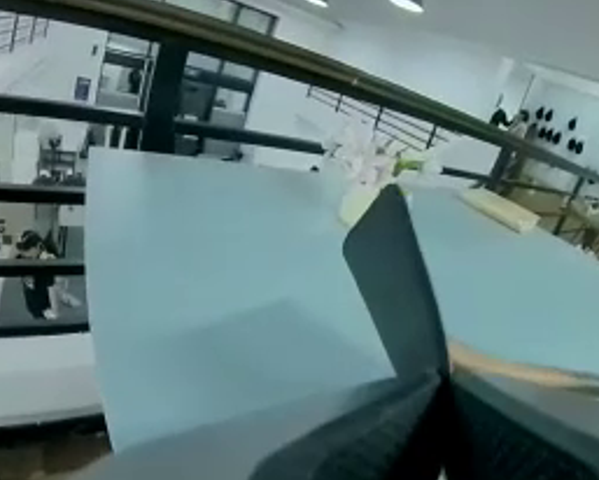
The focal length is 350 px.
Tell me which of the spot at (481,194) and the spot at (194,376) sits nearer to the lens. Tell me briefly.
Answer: The spot at (194,376).
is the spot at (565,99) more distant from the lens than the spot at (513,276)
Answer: yep
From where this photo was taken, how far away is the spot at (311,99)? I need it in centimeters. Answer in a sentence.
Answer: Its depth is about 691.2 centimeters.
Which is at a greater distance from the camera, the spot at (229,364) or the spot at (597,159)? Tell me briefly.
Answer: The spot at (597,159).
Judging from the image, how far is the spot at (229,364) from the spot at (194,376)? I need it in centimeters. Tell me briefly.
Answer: ~3.0 centimeters
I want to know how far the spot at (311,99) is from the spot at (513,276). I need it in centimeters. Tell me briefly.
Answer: Around 699.9 centimeters, point to point.
